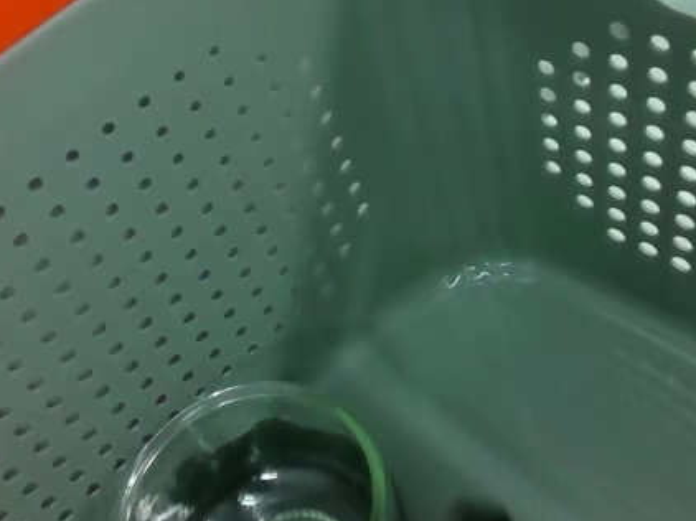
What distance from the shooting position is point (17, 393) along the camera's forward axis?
0.819 feet

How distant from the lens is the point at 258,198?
0.268 metres

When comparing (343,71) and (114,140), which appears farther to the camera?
(343,71)

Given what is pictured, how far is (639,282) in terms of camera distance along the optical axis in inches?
12.11

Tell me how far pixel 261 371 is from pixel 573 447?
97 mm

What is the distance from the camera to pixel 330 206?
0.290m

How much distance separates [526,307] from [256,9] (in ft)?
0.476

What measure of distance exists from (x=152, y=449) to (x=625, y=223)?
5.81 inches

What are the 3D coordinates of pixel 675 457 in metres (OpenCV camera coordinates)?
(0.094, 0.056, 0.292)

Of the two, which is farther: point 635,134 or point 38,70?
point 635,134

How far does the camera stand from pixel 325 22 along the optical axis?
0.807ft

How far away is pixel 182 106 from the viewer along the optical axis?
23.3 cm

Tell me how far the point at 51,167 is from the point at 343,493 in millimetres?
127

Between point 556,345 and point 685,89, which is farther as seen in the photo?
point 556,345

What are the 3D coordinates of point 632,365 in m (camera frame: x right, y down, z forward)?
(0.087, 0.032, 0.309)

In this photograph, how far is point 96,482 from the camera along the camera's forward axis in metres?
0.290

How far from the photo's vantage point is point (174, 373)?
0.287m

